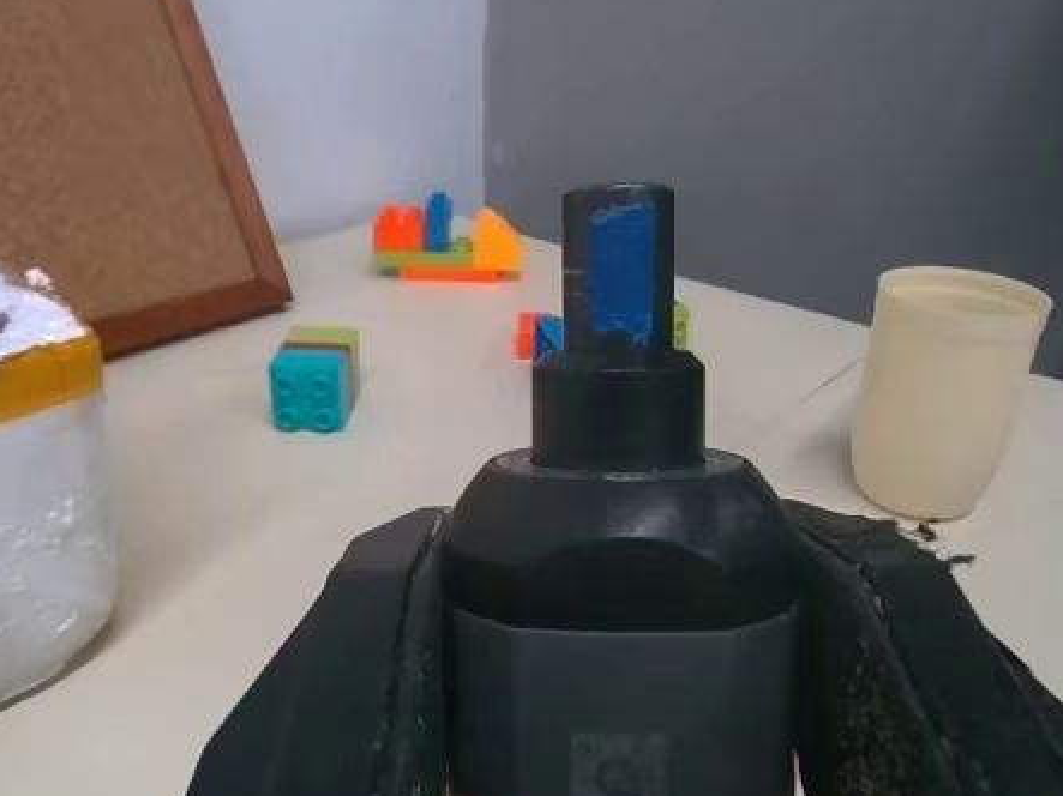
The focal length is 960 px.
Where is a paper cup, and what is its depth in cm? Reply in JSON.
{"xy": [953, 332], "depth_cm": 38.8}
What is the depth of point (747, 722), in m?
0.079
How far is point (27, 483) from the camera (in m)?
0.259
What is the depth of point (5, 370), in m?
0.247
